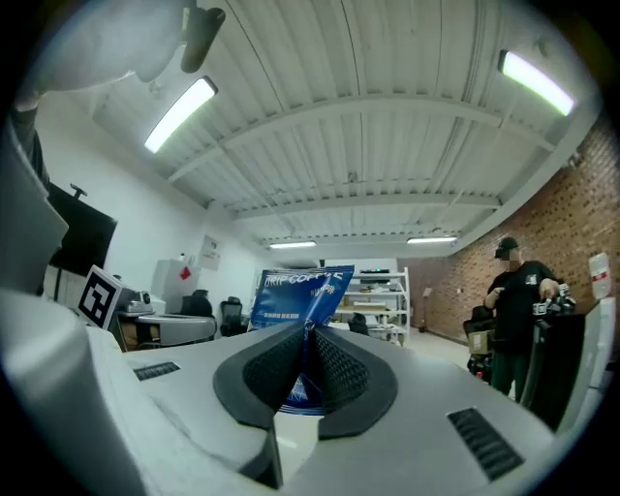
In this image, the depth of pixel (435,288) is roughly 14.3 ft.
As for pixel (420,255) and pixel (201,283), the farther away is pixel (420,255).
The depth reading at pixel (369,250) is 16.5 ft.
